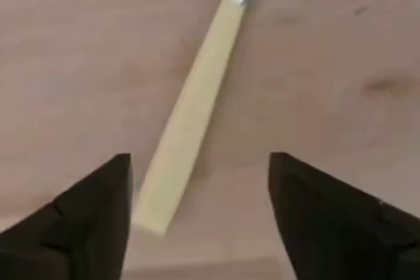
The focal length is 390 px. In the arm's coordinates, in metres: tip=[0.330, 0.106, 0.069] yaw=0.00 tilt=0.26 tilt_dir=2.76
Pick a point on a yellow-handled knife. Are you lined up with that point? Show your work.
Yellow-handled knife: pixel (193, 111)
Where the gripper would land: (225, 100)
Offset right in the picture ≈ -0.013 m
Offset up in the picture ≈ -0.004 m
Picture right, in the arm's axes = (cos(yaw), sin(yaw)) = (cos(0.00), sin(0.00)) = (1.000, 0.000)
Picture up, in the arm's axes = (-sin(yaw), cos(yaw)) = (0.000, 1.000)
Move = offset right × picture right + offset up × picture up = -0.013 × (1.000, 0.000) + (-0.004) × (0.000, 1.000) = (-0.013, -0.004) m
Target = tip + move = (0.330, 0.106) + (-0.013, -0.004) = (0.317, 0.102) m
Distance to move = √((-0.013)² + (-0.004)²) = 0.014 m
Lined up (within 0.02 m)? 0.014 < 0.02, so yes
